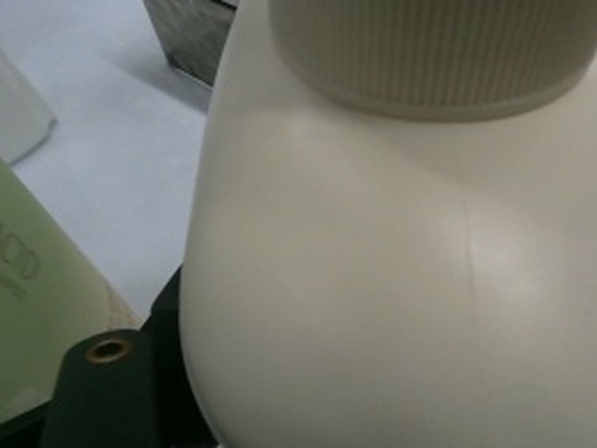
Operator: i need the depth for the point at [26, 339]
Robot: around 147 millimeters
Operator: Give a pixel on a cream bottle, and its distance along the optical axis in mm.
Robot: [447, 296], 57 millimeters
Operator: Range to the point at [10, 14]?
Robot: around 413 millimeters
